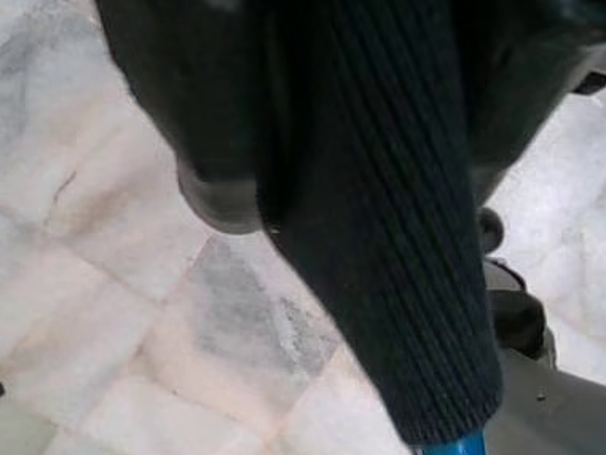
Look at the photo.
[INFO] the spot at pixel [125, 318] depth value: 34.7 inches.
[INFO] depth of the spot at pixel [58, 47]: 30.9 inches.
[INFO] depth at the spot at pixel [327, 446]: 37.8 inches.
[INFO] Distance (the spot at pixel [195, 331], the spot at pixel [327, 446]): 10.9 inches.
